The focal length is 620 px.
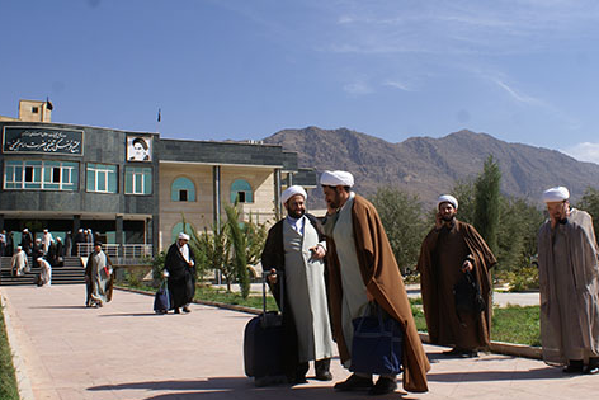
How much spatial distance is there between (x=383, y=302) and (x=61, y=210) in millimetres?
36001

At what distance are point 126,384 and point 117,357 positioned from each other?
5.61 feet

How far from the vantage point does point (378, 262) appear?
189 inches

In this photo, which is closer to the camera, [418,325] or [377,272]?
[377,272]

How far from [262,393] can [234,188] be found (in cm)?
4057

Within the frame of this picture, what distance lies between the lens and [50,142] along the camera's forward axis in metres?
37.7

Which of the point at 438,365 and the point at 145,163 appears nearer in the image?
the point at 438,365

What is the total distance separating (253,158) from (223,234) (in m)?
23.4

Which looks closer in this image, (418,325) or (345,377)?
(345,377)

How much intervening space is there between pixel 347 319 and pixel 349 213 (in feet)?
2.79

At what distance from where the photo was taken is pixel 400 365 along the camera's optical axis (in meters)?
4.70

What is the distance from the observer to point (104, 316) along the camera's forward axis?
12870 millimetres

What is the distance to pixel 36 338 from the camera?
9.36 m

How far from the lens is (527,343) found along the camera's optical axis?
7.03m

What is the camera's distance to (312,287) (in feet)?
17.4

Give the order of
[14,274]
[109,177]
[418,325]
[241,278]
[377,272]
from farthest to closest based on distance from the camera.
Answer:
1. [109,177]
2. [14,274]
3. [241,278]
4. [418,325]
5. [377,272]

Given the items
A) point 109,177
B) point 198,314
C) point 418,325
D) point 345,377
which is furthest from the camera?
point 109,177

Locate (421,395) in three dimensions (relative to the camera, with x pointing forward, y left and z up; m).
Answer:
(4.87, -0.96, -1.53)

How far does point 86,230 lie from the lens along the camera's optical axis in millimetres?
36810

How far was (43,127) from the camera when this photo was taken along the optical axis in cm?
3779

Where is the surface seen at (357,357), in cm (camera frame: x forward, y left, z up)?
(472, -44, -119)

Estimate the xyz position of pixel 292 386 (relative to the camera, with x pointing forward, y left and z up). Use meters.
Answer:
(5.34, 0.06, -1.60)

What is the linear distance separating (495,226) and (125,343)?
551 cm
